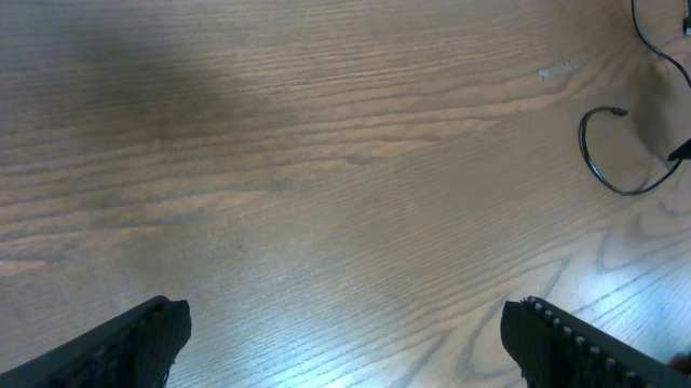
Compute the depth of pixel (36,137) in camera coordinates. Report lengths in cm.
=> Around 24.9 cm
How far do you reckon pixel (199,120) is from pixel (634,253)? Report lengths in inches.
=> Around 21.8 in
